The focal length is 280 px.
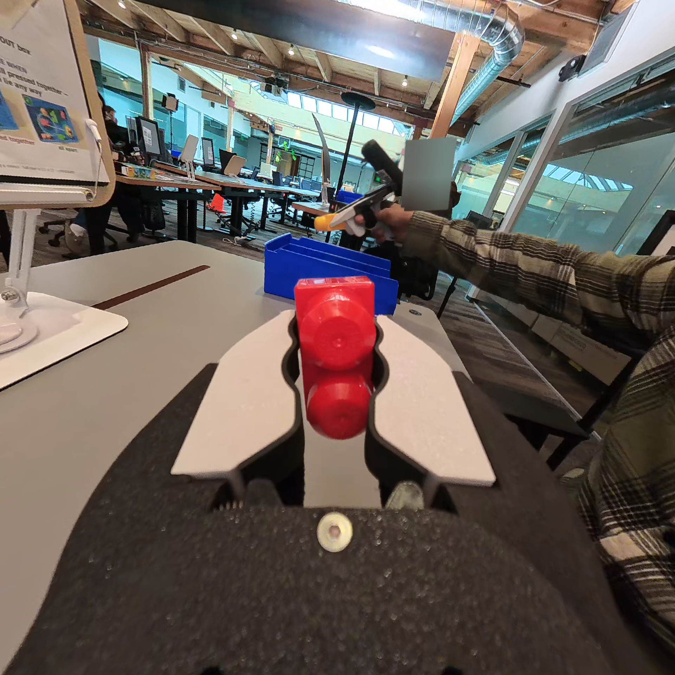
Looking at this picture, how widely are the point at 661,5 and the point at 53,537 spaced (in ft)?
14.28

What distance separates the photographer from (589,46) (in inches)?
113.23

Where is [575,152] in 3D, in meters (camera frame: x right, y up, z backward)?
(2.823, 2.201, -3.361)

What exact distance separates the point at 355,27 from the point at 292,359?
15.656ft

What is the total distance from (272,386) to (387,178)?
59.8cm

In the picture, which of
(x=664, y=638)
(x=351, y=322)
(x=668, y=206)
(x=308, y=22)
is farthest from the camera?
(x=308, y=22)

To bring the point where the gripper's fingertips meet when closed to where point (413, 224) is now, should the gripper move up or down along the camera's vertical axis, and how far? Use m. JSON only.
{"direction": "up", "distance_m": 0.209}

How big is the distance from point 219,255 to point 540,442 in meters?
0.86

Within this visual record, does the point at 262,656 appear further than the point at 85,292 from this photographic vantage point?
No

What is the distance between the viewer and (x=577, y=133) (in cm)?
330.4

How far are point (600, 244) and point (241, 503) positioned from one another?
3.93m

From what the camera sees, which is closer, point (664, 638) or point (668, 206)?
point (664, 638)

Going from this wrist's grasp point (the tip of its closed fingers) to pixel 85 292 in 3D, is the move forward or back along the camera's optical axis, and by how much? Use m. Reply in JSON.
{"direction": "forward", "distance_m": 0.293}

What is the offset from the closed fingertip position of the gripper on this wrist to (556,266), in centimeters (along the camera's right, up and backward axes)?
(37.3, 11.1, -33.8)

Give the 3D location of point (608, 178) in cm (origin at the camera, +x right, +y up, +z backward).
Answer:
(279.6, 164.1, -292.7)

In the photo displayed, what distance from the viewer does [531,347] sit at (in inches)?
116.91

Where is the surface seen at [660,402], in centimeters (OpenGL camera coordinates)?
(35.7, -7.2, -31.3)

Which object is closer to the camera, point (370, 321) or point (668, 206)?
point (370, 321)

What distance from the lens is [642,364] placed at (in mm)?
354

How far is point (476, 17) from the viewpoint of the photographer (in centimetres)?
268.3

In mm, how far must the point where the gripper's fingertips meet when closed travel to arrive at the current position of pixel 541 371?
2981

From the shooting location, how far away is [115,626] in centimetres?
3.9

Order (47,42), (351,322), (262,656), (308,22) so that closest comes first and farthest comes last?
(262,656) < (351,322) < (47,42) < (308,22)

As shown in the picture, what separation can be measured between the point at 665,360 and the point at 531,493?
16.93 inches

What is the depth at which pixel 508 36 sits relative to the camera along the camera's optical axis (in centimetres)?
276.0

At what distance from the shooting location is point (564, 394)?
2.20 m

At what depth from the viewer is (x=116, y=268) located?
1.771ft
